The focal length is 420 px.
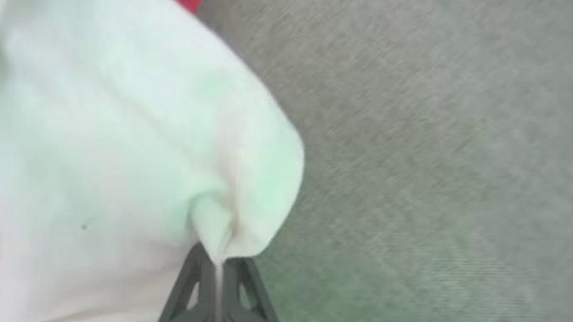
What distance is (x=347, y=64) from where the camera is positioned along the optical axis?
0.143m

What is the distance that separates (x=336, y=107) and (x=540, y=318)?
81mm

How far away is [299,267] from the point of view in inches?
4.65

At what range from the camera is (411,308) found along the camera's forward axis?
0.119 m

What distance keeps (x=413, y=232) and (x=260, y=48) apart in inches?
2.89

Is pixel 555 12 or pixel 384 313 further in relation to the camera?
pixel 555 12

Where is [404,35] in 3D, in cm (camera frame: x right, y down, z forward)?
(3.8, -4.2, 15.0)

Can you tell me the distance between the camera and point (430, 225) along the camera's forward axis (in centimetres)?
12.7

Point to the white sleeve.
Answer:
(112,157)

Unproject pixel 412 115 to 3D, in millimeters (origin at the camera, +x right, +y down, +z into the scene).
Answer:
(38, -14, 139)

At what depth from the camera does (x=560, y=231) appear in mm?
133

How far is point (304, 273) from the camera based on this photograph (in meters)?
0.118

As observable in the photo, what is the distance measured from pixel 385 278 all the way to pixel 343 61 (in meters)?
0.069

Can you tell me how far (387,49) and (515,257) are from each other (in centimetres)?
7.3

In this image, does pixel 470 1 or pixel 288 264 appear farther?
pixel 470 1

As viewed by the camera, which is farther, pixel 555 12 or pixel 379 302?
pixel 555 12

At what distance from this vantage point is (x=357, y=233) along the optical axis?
0.123 meters

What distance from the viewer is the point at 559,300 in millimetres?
126
